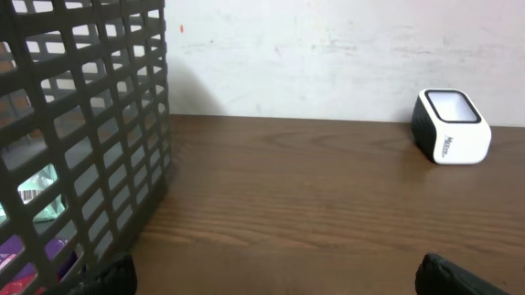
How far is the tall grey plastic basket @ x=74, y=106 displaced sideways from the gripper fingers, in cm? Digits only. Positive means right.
-12.8
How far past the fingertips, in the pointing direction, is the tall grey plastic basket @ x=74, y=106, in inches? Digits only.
4.5
